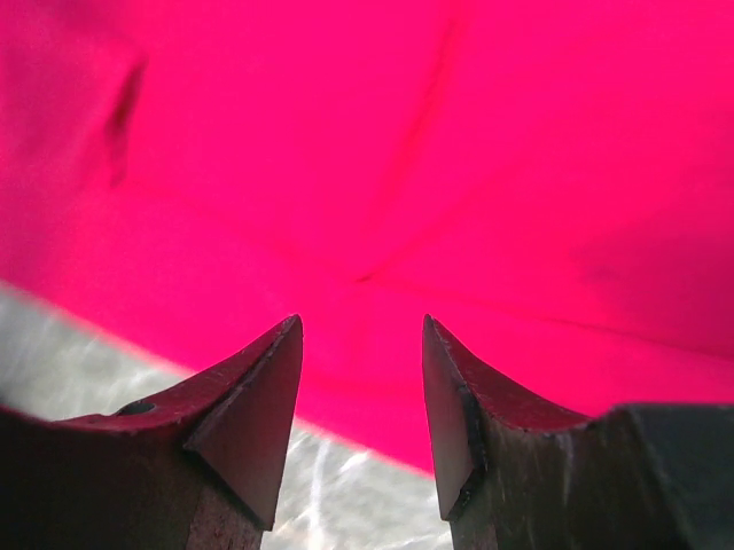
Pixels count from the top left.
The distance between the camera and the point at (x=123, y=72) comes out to 11.9 inches.
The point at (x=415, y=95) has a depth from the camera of 9.6 inches.
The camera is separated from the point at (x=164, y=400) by 3.2 inches.
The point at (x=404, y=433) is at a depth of 11.1 inches.
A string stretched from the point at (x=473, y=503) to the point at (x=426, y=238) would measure 7.7 inches.
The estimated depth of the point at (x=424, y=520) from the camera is 11.5 inches.
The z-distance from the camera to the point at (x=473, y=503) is 2.7 inches.
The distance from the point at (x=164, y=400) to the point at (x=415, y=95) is 8.3 inches.
